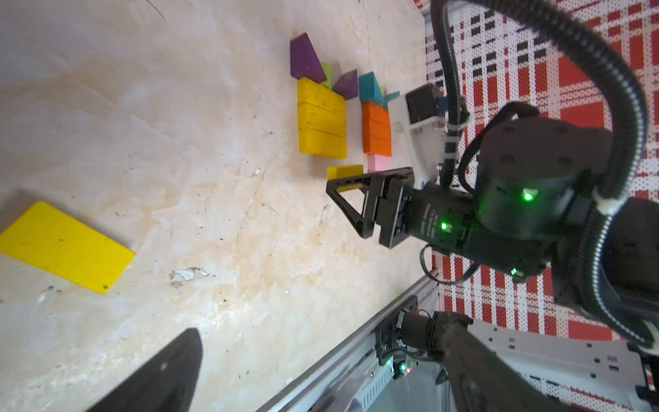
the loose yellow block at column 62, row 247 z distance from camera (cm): 14.9
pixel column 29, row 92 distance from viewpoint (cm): 14.6
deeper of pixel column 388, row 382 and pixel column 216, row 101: pixel column 388, row 382
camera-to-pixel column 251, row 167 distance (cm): 26.9
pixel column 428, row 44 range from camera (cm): 75.5
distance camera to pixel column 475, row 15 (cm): 70.1
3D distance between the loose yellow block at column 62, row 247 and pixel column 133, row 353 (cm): 9.1
